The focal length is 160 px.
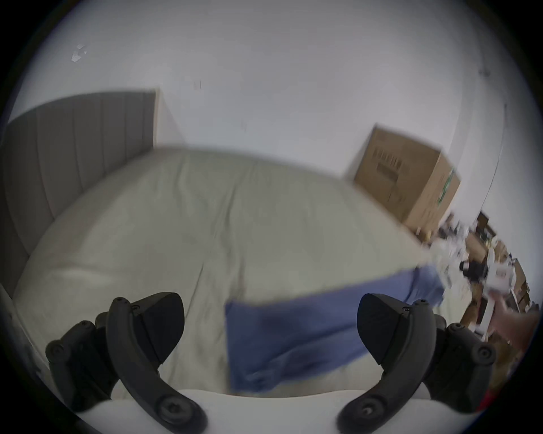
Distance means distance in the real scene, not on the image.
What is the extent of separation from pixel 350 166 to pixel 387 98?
0.685 meters

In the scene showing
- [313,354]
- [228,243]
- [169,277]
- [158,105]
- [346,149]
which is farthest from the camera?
[346,149]

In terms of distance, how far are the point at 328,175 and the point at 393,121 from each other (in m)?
0.792

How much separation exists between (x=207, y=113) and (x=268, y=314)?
1052 mm

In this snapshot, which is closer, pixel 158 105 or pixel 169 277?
pixel 169 277

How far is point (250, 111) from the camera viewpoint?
83.6 cm

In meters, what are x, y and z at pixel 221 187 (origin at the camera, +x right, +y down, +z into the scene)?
(-0.175, -0.104, 0.528)

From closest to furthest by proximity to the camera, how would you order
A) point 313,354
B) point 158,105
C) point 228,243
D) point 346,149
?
point 313,354
point 228,243
point 158,105
point 346,149

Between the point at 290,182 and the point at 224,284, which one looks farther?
the point at 290,182

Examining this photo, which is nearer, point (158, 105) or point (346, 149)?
point (158, 105)

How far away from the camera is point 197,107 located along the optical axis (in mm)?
761

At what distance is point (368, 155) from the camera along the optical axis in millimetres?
1048

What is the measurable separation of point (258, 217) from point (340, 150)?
96.0 cm

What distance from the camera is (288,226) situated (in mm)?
446

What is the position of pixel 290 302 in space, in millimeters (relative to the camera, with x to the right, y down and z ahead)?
(33, 150, 256)

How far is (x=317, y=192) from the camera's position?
721mm

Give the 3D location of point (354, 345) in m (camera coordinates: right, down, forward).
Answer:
(0.140, 0.219, 0.191)

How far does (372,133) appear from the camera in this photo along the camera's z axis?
0.982 metres

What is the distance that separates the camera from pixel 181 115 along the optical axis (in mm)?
770

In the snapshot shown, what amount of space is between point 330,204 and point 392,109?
111.8 cm

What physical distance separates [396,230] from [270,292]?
74.4 centimetres

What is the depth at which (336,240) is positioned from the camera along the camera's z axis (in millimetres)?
448

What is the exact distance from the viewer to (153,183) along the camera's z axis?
0.445 metres
